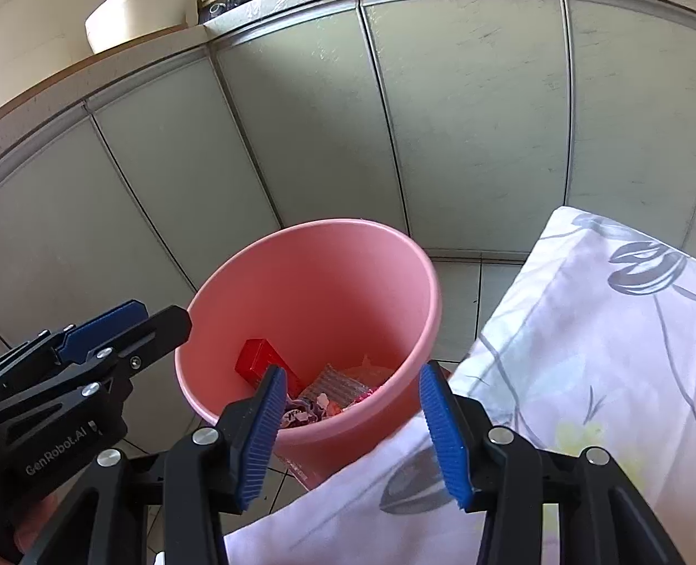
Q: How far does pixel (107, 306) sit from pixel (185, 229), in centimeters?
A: 24.4cm
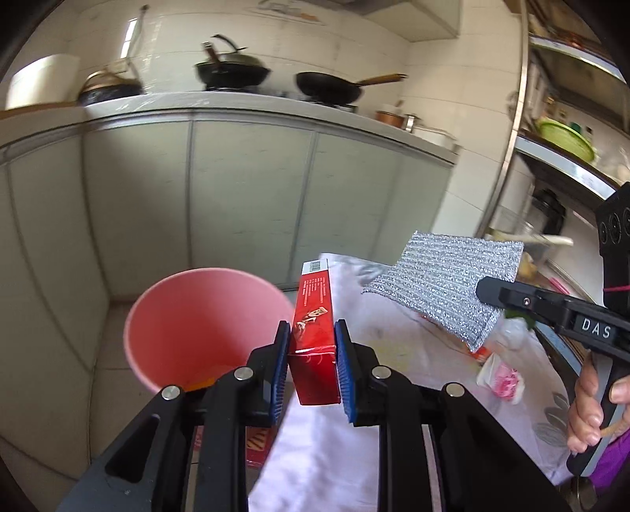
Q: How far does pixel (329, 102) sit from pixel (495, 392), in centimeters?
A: 111.2cm
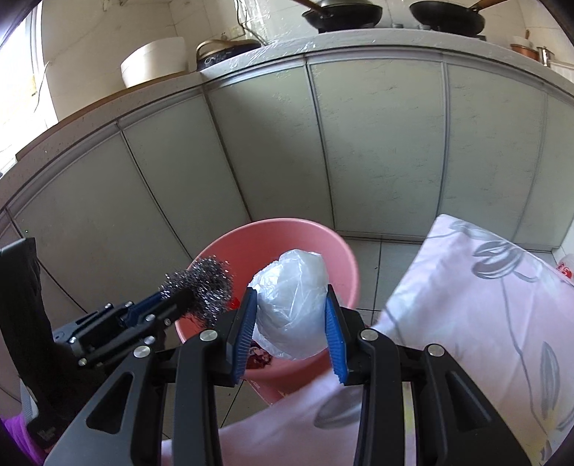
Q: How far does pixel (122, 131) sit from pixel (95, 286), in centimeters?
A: 39.2cm
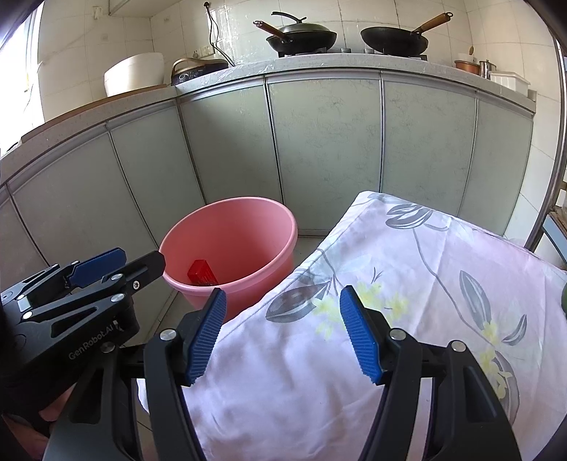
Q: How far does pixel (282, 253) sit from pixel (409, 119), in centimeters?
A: 69.0cm
